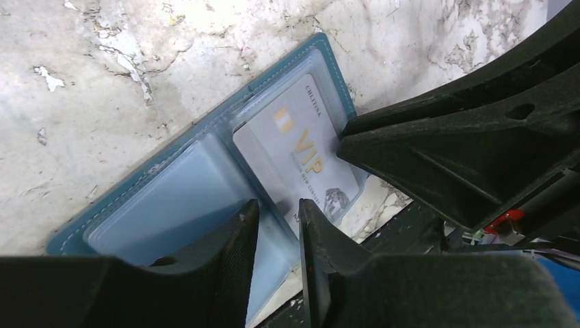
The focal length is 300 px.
Looking through the camera, point (217, 229) is about 100 mm away.
Straight-line distance, point (298, 197) to point (122, 106): 95 mm.
Between point (35, 195) and point (269, 250), the one that lies farther from the camera is point (269, 250).
